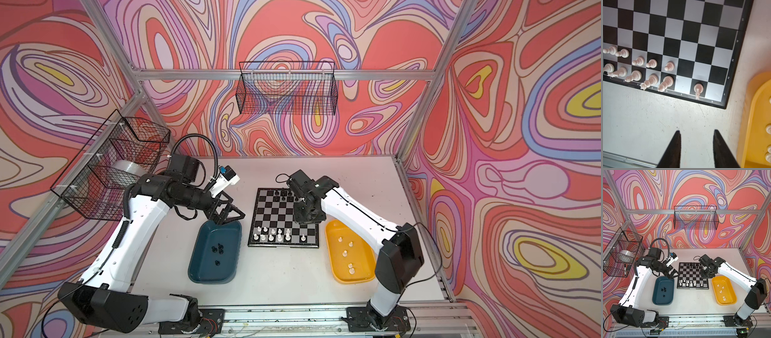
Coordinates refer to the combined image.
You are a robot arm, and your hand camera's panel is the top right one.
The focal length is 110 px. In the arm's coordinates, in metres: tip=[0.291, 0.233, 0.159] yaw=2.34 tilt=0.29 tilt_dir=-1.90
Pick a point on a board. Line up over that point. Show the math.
Board: at (673, 23)
Where the gripper would land: (703, 85)
Error right in the image ≈ -0.057 m
Error up in the image ≈ 0.107 m
Image right, in the arm's axes = (cos(yaw), sin(yaw)) = (cos(2.34), sin(2.34)) = (-0.696, 0.718)
Image up, in the arm's axes = (-sin(yaw), cos(yaw)) = (-0.718, -0.696)
Move = error right × image right + error up × image up = -0.057 × (-0.696, 0.718) + 0.107 × (-0.718, -0.696) = (-0.037, -0.115) m
New position = tip + move = (0.291, 0.233) + (-0.037, -0.115) = (0.254, 0.118) m
Distance to move = √((-0.037)² + (-0.115)²) = 0.121 m
Lined up to begin with (within 0.02 m)? 0.121 ≥ 0.02, so no
